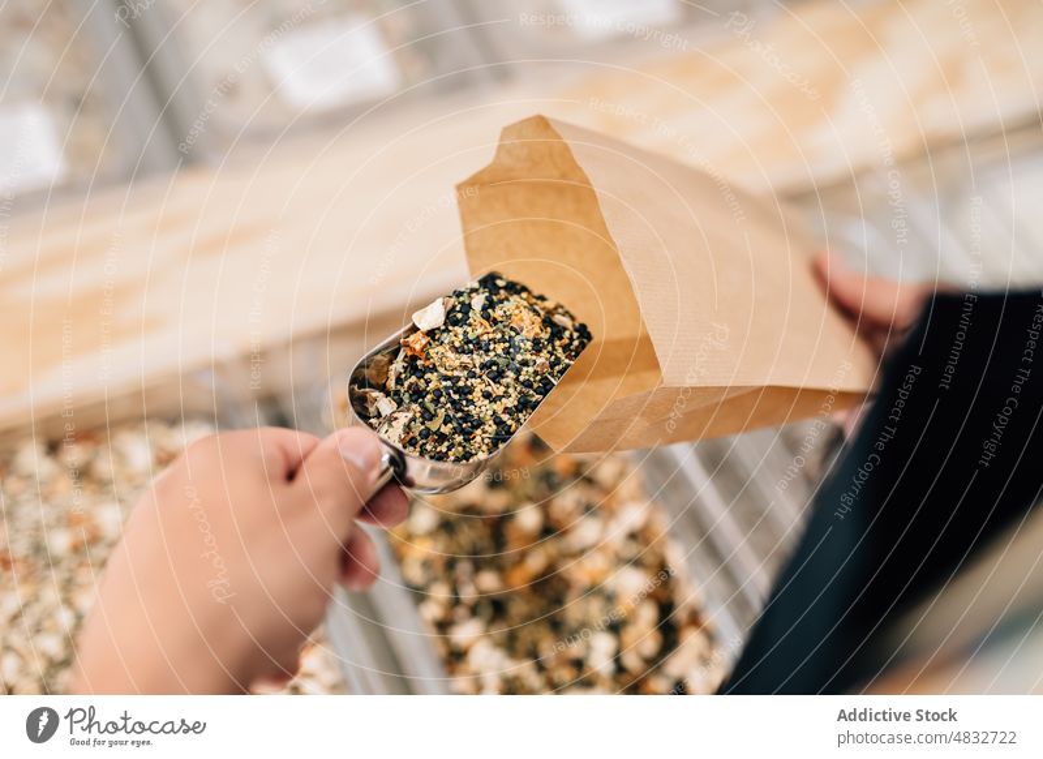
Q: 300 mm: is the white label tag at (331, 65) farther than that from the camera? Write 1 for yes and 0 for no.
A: 1
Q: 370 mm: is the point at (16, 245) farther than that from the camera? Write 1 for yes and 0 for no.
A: 1
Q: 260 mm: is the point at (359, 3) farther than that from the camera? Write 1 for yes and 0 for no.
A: 1
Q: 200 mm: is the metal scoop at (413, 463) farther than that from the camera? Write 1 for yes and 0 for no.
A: 1
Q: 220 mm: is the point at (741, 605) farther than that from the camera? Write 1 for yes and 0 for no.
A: 1
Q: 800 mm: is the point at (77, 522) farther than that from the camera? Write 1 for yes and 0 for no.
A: 0
